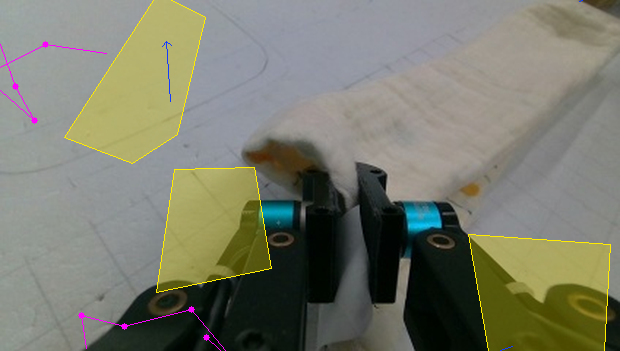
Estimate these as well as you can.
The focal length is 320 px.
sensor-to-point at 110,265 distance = 4.2 inches
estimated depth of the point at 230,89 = 6.5 inches
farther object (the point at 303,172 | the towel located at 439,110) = the towel located at 439,110
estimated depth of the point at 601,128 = 7.9 inches
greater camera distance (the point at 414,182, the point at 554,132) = the point at 554,132
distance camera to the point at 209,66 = 6.9 inches
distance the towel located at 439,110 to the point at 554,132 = 3.6 inches
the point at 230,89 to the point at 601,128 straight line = 9.1 inches
